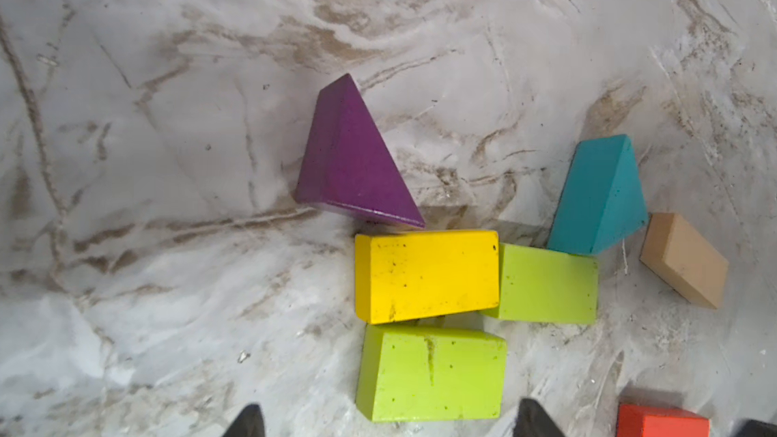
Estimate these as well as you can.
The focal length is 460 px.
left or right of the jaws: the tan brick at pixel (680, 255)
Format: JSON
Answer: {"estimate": "right"}
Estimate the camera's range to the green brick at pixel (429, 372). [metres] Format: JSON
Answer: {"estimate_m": 0.175}
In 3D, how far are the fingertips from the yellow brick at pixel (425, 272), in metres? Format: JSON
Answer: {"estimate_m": 0.083}
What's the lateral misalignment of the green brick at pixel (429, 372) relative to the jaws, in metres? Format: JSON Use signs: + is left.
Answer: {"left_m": -0.015}
